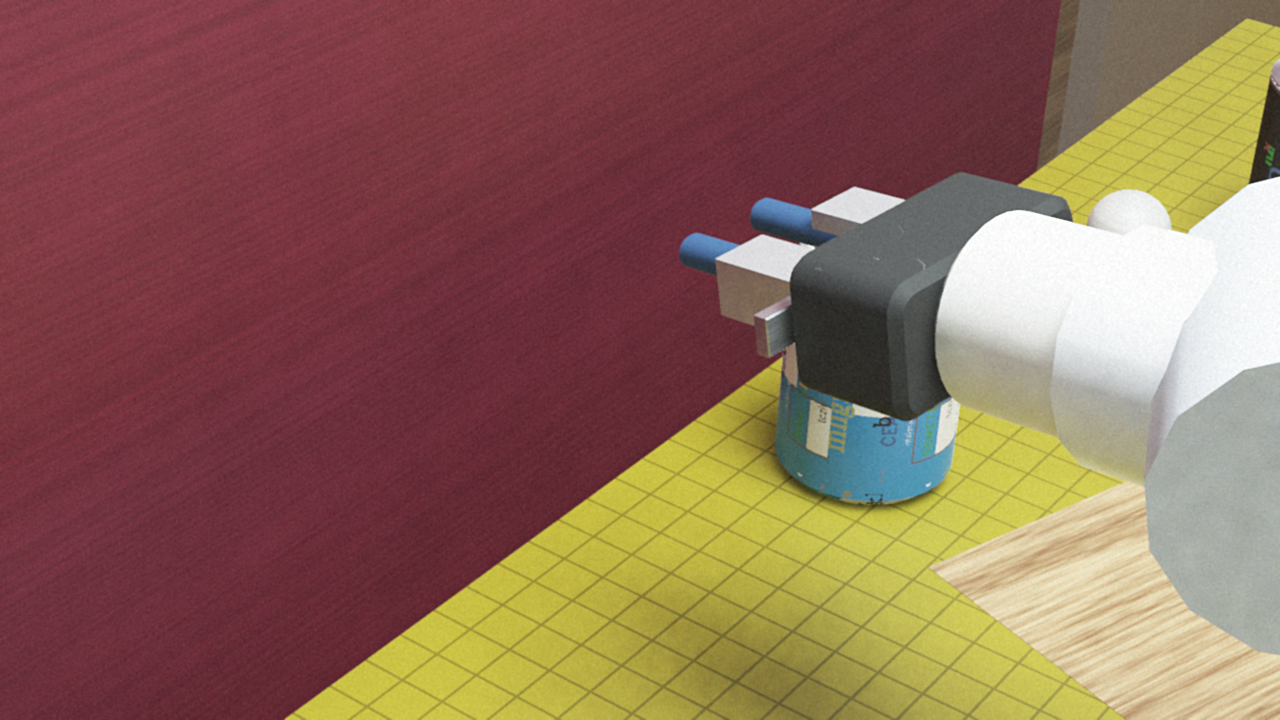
the spot at (1137, 383) observed depth ... 0.638m.
far object the spot at (892, 479) vs the spot at (1222, 321) ... The spot at (892, 479).
dist the spot at (892, 479) to the spot at (361, 285) ... 0.252m.
the spot at (361, 285) z distance from camera ... 0.998m.
